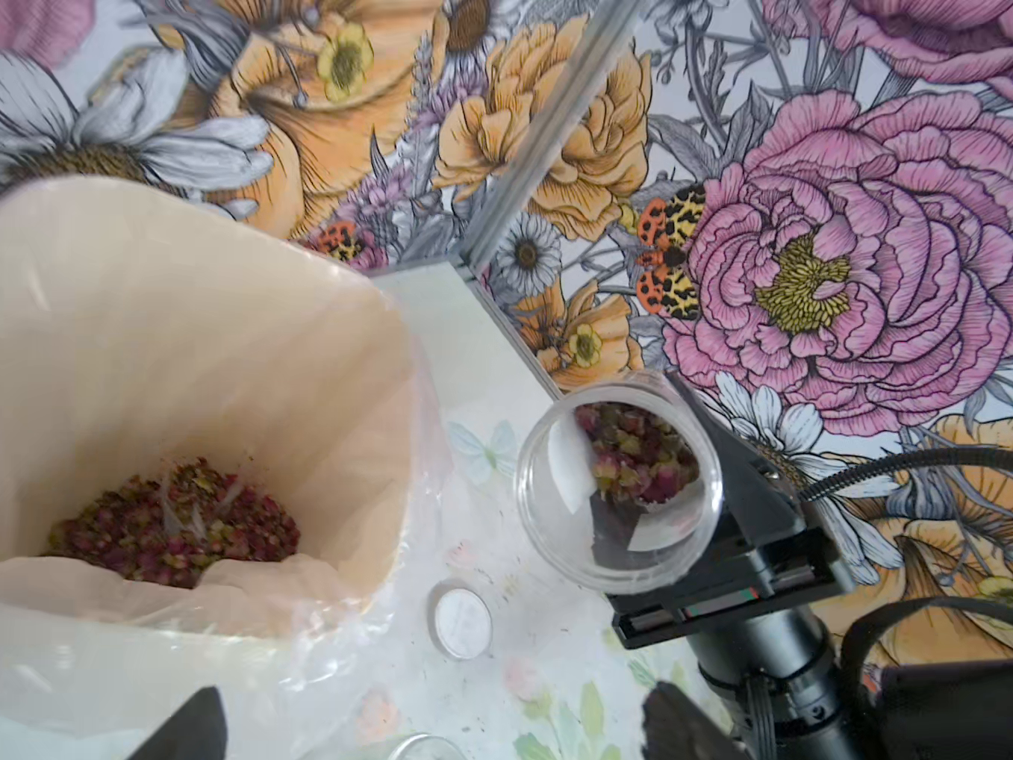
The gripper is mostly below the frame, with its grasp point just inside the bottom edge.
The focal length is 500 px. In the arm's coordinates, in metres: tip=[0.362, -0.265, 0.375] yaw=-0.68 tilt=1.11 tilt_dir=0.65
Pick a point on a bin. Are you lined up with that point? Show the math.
Bin: pixel (104, 257)
Spot straight below the gripper: (286, 757)
Gap right in the picture ≈ -0.134 m
Gap up in the picture ≈ 0.216 m
Picture right, in the arm's axes = (cos(yaw), sin(yaw)) = (cos(-0.68), sin(-0.68)) = (0.778, -0.629)
Picture up, in the arm's axes = (-sin(yaw), cos(yaw)) = (0.629, 0.778)
Move = gap right * picture right + gap up * picture up = -0.134 * (0.778, -0.629) + 0.216 * (0.629, 0.778) = (0.032, 0.252) m
Goal = tip + move = (0.362, -0.265) + (0.032, 0.252) = (0.394, -0.013) m
Distance to move = sqrt(0.032^2 + 0.252^2) = 0.254 m
Lined up (within 0.02 m)? 0.254 >= 0.02, so no
